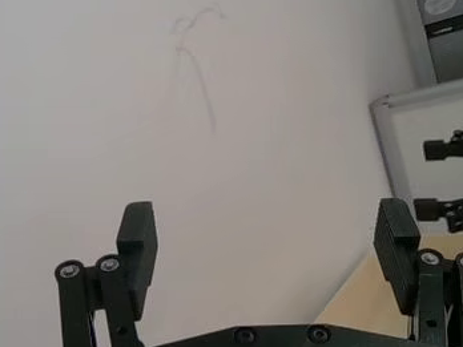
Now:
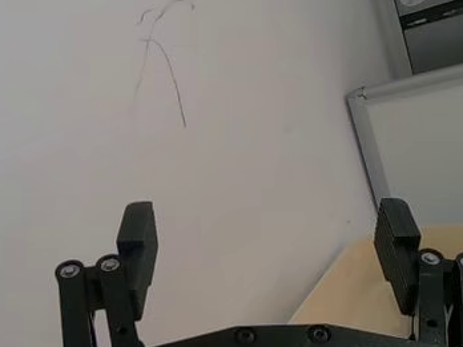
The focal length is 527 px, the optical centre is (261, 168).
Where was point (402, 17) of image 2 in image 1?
[427, 26]
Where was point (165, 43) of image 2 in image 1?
[195, 51]
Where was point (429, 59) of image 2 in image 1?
[453, 68]
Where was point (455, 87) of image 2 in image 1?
out of view
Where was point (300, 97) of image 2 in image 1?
[324, 105]
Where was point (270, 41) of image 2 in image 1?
[296, 50]
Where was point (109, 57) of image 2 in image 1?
[142, 66]
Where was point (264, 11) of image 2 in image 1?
[290, 20]
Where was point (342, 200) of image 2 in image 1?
[365, 207]
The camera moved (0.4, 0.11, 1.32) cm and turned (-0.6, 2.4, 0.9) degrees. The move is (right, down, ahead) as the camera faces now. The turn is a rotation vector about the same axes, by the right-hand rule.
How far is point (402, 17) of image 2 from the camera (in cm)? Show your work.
In image 1: (427, 26)
Lens distortion: small
Corrected for the turn = (427, 26) rotated by (0.6, -2.4, -0.9) degrees = (401, 19)
Parallax in y = 19 - 17 = 2 px, too small to triangulate
Depth ≈ 109.9 cm
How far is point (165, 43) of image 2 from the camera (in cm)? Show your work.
In image 1: (195, 51)
Lens distortion: small
Corrected for the turn = (195, 51) rotated by (0.6, -2.4, -0.9) degrees = (170, 46)
Parallax in x = 170 - 165 = 5 px, too small to triangulate
Depth ≈ 59.6 cm
